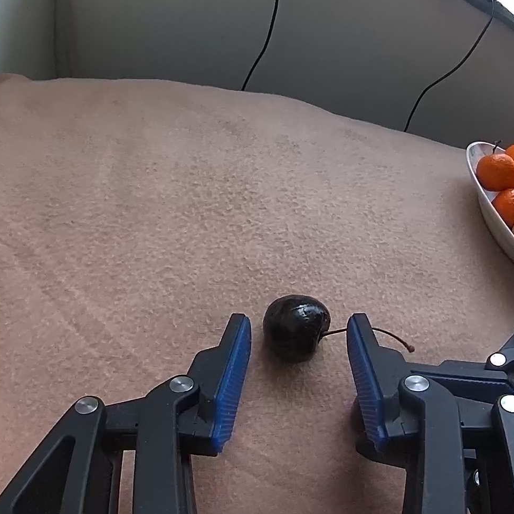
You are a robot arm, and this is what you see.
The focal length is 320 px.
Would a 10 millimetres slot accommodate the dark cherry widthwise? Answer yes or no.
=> No.
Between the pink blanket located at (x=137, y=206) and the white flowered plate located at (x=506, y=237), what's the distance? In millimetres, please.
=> 242 millimetres.
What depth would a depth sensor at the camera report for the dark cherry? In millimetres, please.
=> 121 millimetres.
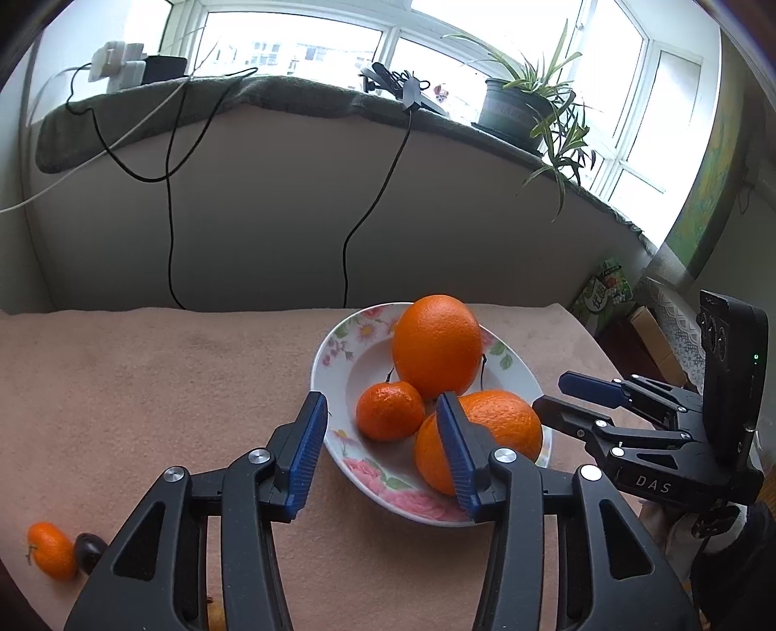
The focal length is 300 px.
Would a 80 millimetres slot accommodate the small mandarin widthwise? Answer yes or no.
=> Yes.
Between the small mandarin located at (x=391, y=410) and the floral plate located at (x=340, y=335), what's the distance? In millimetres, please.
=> 70 millimetres.
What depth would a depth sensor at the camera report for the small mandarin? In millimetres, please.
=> 164 millimetres.
